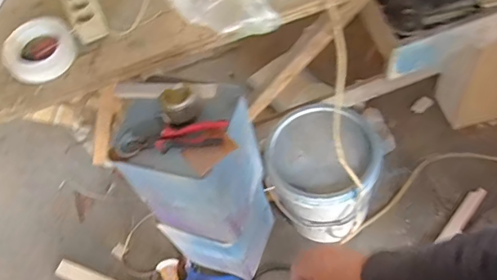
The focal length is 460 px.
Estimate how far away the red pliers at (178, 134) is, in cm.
93.1
